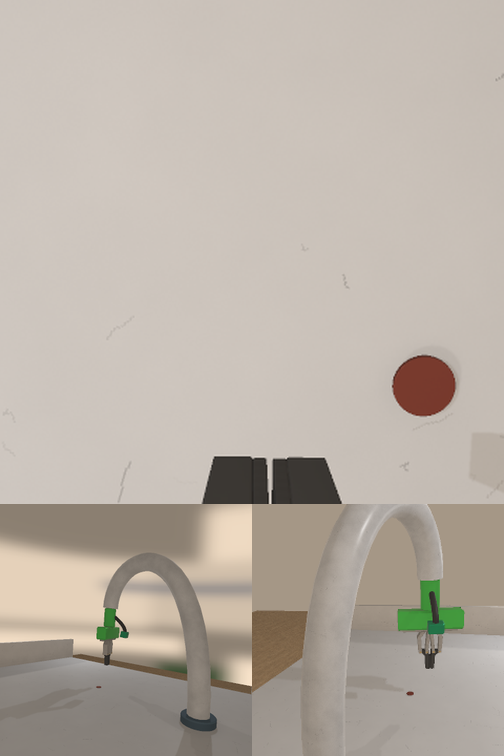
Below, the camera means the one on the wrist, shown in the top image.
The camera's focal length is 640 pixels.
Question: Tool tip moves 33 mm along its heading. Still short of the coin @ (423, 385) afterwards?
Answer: Yes.

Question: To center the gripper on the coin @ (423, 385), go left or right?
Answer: Right, as far as I can tell.

